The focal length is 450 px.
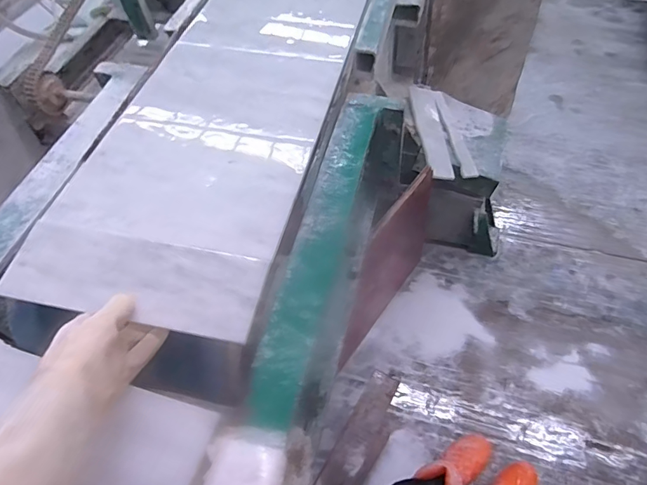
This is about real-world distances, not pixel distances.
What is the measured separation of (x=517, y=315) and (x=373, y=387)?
1.689 feet

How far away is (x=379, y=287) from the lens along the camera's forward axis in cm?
114.5

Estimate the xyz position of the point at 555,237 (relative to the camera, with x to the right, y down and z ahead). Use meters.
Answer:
(0.762, -0.018, 1.407)

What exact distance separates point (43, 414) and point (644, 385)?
131.9 centimetres

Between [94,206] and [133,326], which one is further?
[94,206]

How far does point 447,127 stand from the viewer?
118.1 cm

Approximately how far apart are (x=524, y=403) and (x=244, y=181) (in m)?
0.964

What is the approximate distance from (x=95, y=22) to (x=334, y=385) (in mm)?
1783

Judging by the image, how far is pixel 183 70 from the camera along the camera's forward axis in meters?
0.756

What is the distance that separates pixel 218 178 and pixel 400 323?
831 millimetres

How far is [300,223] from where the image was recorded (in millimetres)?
608

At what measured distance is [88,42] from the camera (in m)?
1.833

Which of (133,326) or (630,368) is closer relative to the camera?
(133,326)

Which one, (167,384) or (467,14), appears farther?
(467,14)

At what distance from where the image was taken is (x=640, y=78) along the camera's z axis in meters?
1.745

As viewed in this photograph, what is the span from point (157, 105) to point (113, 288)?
32.1 centimetres

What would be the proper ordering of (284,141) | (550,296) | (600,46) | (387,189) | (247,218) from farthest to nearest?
(600,46), (550,296), (387,189), (284,141), (247,218)

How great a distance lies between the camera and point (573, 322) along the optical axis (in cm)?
123.1

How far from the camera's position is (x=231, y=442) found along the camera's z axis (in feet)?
1.466

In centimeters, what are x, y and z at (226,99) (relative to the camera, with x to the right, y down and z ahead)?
(-15.3, -22.8, 72.6)

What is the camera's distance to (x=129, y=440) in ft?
1.608

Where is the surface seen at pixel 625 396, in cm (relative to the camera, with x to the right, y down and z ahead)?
(79.2, 40.4, 111.1)

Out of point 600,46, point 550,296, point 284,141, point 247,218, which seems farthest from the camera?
point 600,46
